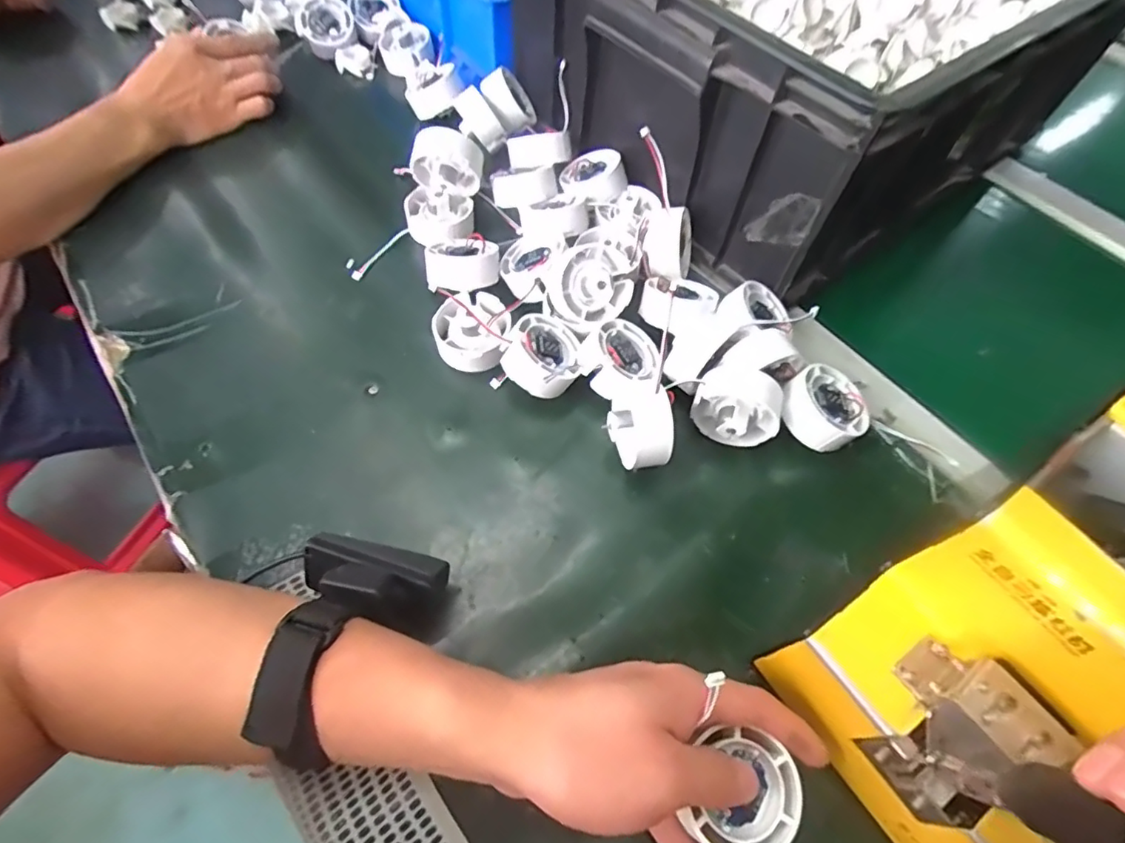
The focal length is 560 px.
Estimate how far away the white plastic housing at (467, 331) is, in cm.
40.7
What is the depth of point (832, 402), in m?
0.363
